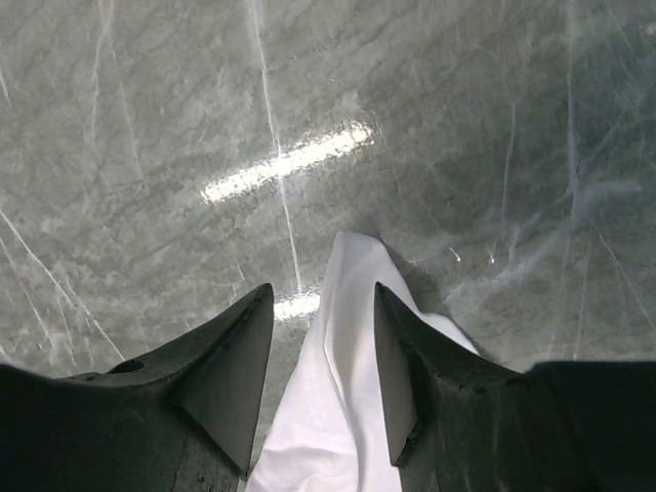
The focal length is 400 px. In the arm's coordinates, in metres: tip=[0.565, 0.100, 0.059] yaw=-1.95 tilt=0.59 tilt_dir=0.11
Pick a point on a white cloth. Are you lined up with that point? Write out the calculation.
White cloth: at (326, 441)
Spot straight below the gripper: (349, 258)
Gap right in the image ≈ -0.013 m
Gap up in the image ≈ -0.118 m
Image right, in the arm's axes = (cos(yaw), sin(yaw)) = (cos(-1.95), sin(-1.95)) = (-0.370, -0.929)
Image up, in the arm's axes = (-sin(yaw), cos(yaw)) = (0.929, -0.370)
Move = gap right × image right + gap up × image up = -0.013 × (-0.370, -0.929) + (-0.118) × (0.929, -0.370) = (-0.105, 0.056) m
New position = tip + move = (0.565, 0.100) + (-0.105, 0.056) = (0.460, 0.156) m
Length of the move = √((-0.105)² + 0.056²) = 0.119 m
Lined up (within 0.02 m)? 0.119 ≥ 0.02, so no
